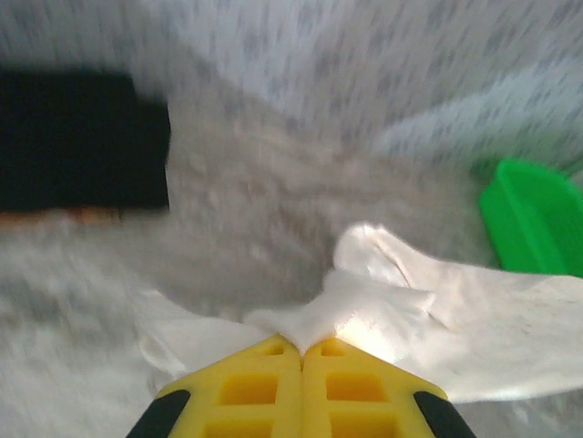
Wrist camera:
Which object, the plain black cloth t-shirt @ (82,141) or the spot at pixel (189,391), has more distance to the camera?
The plain black cloth t-shirt @ (82,141)
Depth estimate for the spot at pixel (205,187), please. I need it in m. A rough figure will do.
0.56 m
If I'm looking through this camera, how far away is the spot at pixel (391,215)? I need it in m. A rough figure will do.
0.69 m
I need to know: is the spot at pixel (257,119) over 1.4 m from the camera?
No
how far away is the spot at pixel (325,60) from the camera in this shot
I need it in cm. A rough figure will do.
55 cm
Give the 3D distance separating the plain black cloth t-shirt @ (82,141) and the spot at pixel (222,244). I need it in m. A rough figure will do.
0.23 m
